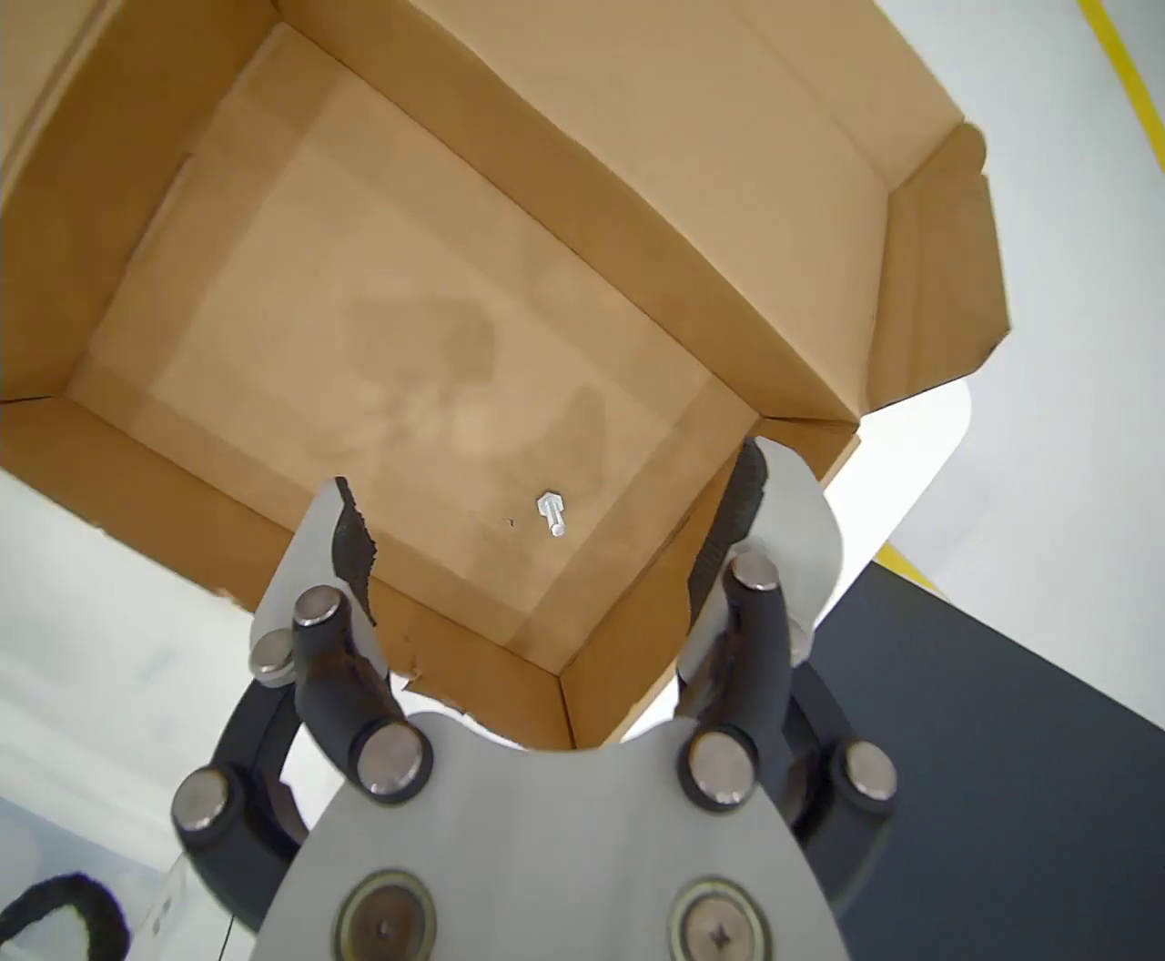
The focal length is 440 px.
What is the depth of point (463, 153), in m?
0.195
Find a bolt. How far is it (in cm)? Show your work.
Pixel: (550, 510)
Edges: (549, 490), (552, 535)
Apparent size = √((552 − 549)² + (535 − 490)²) = 45 px
Actual size ≈ 2.6 cm
Distance from the camera = focal length × actual size ÷ apparent size = 440 × 2.6 ÷ 45 = 25.4 cm
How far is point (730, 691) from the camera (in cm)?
6.6
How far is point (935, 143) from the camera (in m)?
0.258
